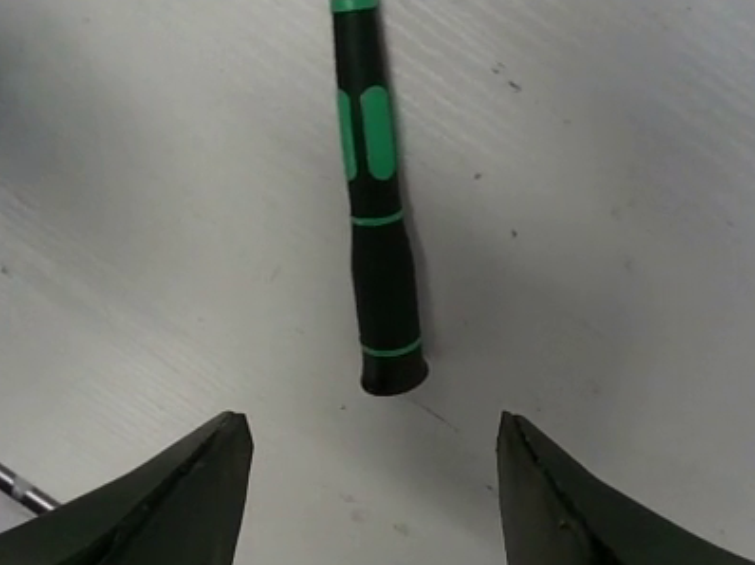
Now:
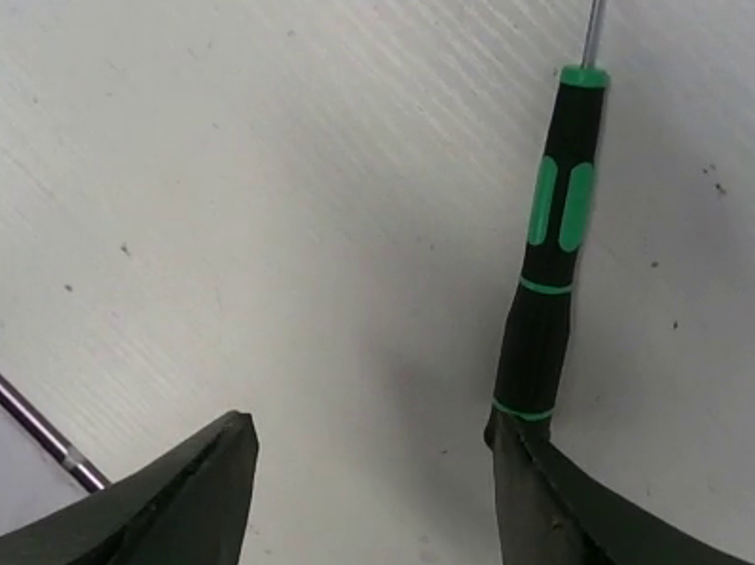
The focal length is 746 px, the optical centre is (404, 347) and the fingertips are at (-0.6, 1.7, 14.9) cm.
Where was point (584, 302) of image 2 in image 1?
[422, 227]
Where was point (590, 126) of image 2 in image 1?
[371, 48]
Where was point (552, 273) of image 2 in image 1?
[380, 204]
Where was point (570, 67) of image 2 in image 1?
out of view
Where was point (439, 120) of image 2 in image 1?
[243, 77]
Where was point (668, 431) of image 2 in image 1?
[539, 341]
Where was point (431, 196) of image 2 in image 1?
[258, 155]
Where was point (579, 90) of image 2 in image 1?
[351, 15]
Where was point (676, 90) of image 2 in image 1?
out of view
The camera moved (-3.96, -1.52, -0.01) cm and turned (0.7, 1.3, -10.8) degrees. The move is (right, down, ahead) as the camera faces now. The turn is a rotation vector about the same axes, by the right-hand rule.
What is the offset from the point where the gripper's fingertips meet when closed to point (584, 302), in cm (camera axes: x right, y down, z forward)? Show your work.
Match in image 1: (422, 227)
Lens distortion: small
Without the rotation = (422, 227) rotated by (-0.7, -1.3, 10.8) degrees = (426, 240)
Parallax in x = 426 - 584 = -158 px
Pixels from centre = 426 - 404 = 22 px
Depth = (focal length * move right - pixels from centre * move ahead) / parallax = (746 * (-3.96) - 22 * (-0.01)) / (-158) = (-2954.16 - (-0.22)) / (-158) = -2953.94 / (-158) = 18.7 cm
Right of the camera = (x - centre x) * depth / focal length = (584 - 404) * 18.7 / 746 = 4.5 cm
Down from the camera = (y - centre y) * depth / focal length = (302 - 347) * 18.7 / 746 = -1.1 cm
From the fingertips = (right, down, depth) - fingertips = (4.5, -1.1, 18.7) - (-0.6, 1.7, 14.9) = (5.1, -2.8, 3.8) cm
If I closed now, would that point be between the fingertips? no
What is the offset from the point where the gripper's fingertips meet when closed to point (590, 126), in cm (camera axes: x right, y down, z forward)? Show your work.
Match in image 1: (371, 48)
Lens distortion: small
Without the rotation = (371, 48) rotated by (-0.7, -1.3, 10.8) degrees = (410, 56)
Parallax in x = 410 - 590 = -180 px
Pixels from centre = 410 - 404 = 6 px
Depth = (focal length * move right - pixels from centre * move ahead) / parallax = (746 * (-3.96) - 6 * (-0.01)) / (-180) = (-2954.16 - (-0.06)) / (-180) = -2954.1 / (-180) = 16.4 cm
Right of the camera = (x - centre x) * depth / focal length = (590 - 404) * 16.4 / 746 = 4.1 cm
Down from the camera = (y - centre y) * depth / focal length = (126 - 347) * 16.4 / 746 = -4.9 cm
From the fingertips = (right, down, depth) - fingertips = (4.1, -4.9, 16.4) - (-0.6, 1.7, 14.9) = (4.7, -6.6, 1.5) cm
If I closed now, would that point be between the fingertips? no
